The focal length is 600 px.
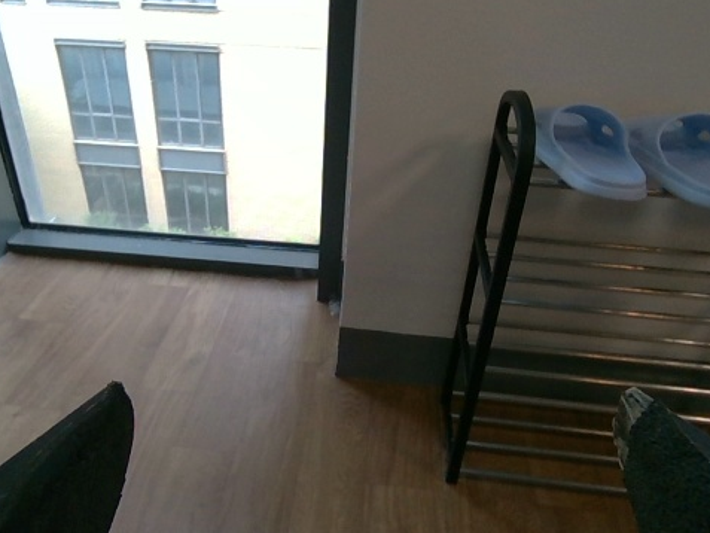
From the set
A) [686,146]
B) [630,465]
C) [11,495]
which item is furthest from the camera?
[686,146]

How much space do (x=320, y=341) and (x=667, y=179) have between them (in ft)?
2.116

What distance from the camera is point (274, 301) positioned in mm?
1202

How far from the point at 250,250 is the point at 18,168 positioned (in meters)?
0.601

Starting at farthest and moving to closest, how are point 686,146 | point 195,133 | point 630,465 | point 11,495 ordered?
1. point 195,133
2. point 686,146
3. point 630,465
4. point 11,495

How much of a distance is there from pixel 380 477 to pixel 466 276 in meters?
0.309

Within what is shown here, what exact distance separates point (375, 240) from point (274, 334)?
13.84 inches

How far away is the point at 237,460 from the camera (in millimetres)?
848

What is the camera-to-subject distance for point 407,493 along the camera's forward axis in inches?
32.01

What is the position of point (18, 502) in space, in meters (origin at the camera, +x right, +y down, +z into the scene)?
(-0.040, 0.028, 0.067)

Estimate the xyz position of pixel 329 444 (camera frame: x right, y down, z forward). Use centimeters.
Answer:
(-3.8, 26.5, 88.0)

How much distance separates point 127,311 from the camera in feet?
3.807

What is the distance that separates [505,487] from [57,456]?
83.7cm

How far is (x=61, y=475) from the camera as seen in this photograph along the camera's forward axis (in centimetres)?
7.3

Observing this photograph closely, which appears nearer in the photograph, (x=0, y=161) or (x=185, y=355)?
(x=185, y=355)

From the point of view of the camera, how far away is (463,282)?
873 millimetres

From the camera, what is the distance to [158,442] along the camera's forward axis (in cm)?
87.2

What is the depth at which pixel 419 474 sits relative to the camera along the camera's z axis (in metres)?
0.841

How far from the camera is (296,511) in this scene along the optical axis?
0.779 metres

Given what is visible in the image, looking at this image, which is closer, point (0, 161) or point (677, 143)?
point (677, 143)

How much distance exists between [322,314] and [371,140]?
47.0 centimetres

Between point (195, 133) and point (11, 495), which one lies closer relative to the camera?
point (11, 495)

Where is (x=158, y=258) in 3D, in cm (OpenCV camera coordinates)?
(-45.3, -1.9, 134.1)
